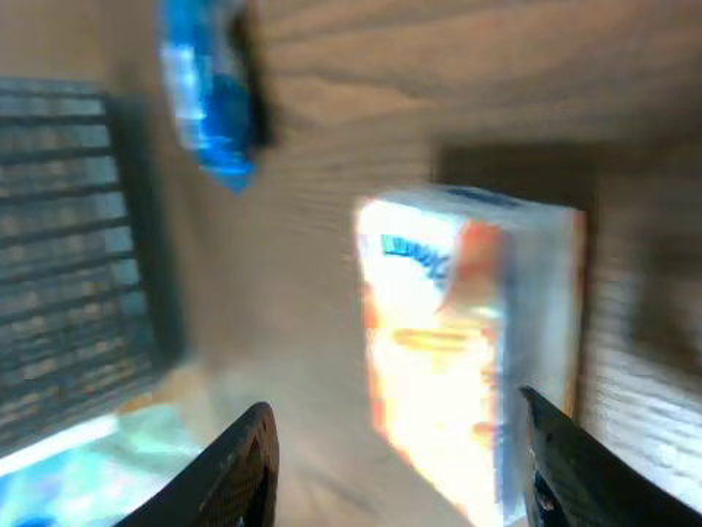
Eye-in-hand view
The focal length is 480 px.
Operator: Report the depth value at the spot at (699, 365). Give it in cm.
Robot: 8.4 cm
Operator: If you measured straight from the spot at (15, 425) to the spot at (699, 365) with a ruler, what would you get? Give it in cm.
Robot: 58.3 cm
Operator: Figure out whether the spot at (623, 147) or the spot at (151, 283) is nearer the camera.
Robot: The spot at (623, 147)
Operator: Can you tell me whether the spot at (552, 346) or the spot at (249, 258) is closer to the camera?
Robot: The spot at (552, 346)
Operator: How far into the scene is the spot at (15, 425), counting from the camera? Give it in cm.
Robot: 48.8 cm
Operator: How far off is the spot at (443, 248) from whoever took this picture? Give it in cm.
Robot: 10.1 cm
Operator: Judging from the image, how far is the spot at (552, 346) from the spot at (151, 283)? Give it in cm.
Robot: 50.9 cm
Operator: How much is the distance from the spot at (249, 258) to the spot at (623, 147)? Give it in cm.
Robot: 25.3 cm
